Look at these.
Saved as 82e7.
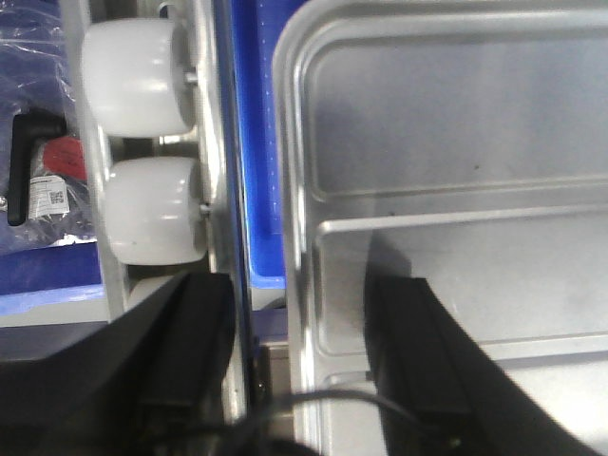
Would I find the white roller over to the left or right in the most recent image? left
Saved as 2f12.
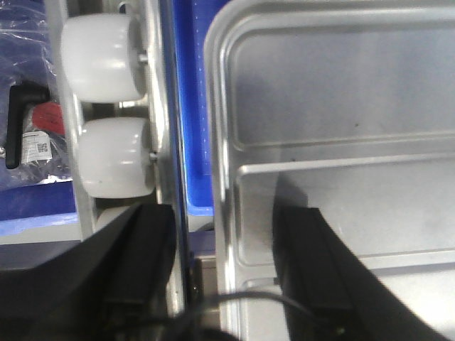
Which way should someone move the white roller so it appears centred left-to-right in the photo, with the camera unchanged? right
